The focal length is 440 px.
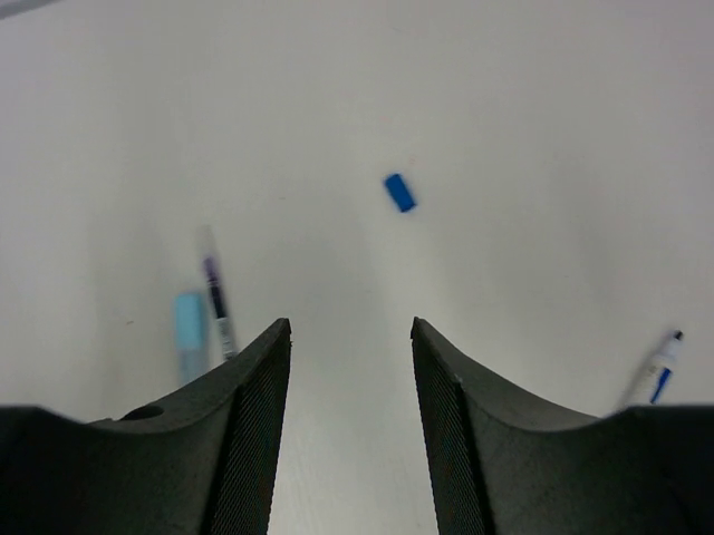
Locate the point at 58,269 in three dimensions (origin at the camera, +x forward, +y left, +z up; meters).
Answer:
(0.388, 0.266, 0.000)

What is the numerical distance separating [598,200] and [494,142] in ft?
0.31

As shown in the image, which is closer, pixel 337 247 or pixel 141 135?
pixel 337 247

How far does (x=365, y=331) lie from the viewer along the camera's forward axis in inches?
13.66

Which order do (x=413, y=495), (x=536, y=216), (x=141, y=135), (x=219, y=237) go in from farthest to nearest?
(x=141, y=135), (x=219, y=237), (x=536, y=216), (x=413, y=495)

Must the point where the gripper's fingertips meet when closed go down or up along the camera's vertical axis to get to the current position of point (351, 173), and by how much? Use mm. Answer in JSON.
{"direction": "up", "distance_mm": 101}

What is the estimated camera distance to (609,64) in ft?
1.17

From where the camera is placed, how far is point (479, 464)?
0.07 meters

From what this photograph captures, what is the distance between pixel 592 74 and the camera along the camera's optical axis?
35.8cm

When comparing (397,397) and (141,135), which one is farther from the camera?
(141,135)

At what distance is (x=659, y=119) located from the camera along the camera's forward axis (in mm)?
346

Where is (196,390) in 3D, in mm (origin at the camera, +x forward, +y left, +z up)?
(88, 32, -25)

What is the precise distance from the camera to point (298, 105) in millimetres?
385

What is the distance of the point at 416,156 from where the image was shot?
365mm

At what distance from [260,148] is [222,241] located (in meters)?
0.09

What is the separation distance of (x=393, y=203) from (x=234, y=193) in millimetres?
138

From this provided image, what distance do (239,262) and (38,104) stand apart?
0.27 metres

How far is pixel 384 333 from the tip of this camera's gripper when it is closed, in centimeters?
20.0

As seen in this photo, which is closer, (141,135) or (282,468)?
(282,468)

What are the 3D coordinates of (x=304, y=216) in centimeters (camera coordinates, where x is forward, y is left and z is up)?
(36.8, 4.3, 4.4)

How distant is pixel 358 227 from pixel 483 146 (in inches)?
4.85

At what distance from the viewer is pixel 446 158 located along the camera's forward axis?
361 millimetres

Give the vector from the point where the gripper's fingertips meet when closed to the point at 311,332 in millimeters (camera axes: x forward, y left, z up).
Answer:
(203, 33, -31)

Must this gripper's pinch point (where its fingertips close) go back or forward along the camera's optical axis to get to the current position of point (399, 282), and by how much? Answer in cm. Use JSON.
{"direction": "forward", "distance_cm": 20.1}

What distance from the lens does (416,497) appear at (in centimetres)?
32.3

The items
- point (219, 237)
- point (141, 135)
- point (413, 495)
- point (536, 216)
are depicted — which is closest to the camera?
point (413, 495)

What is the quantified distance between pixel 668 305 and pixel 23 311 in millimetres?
535
